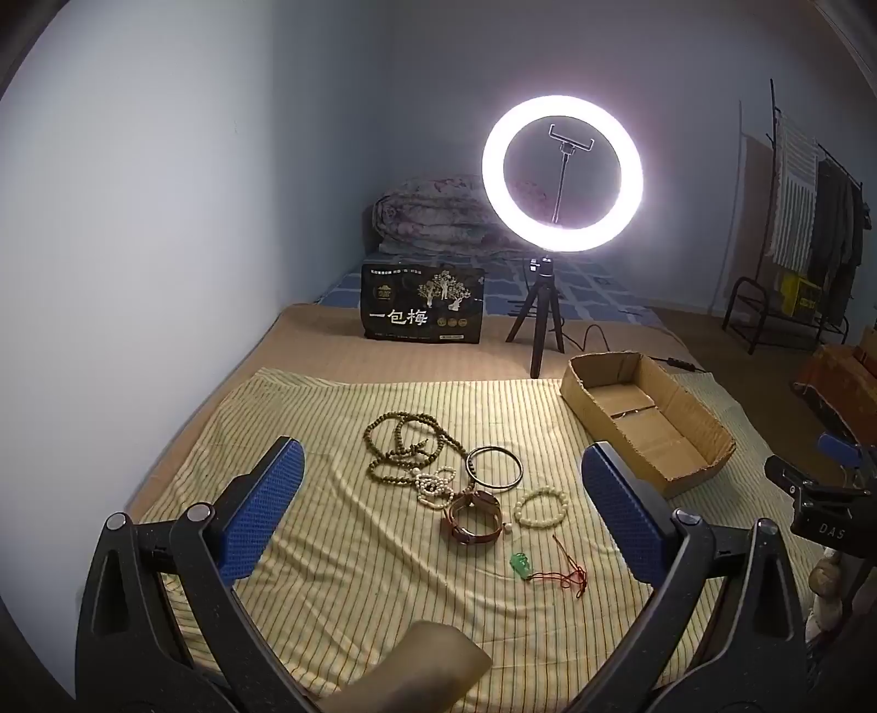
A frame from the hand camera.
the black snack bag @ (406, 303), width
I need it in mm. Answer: ~149 mm.
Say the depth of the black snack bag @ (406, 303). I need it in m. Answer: ~0.648 m.
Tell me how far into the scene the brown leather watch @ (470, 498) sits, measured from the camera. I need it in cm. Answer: ~34.2 cm.
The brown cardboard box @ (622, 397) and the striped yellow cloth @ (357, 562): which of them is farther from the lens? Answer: The brown cardboard box.
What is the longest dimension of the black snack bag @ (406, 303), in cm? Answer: ~23.7 cm.
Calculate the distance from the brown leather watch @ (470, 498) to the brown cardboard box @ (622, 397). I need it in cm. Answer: ~33.1 cm.
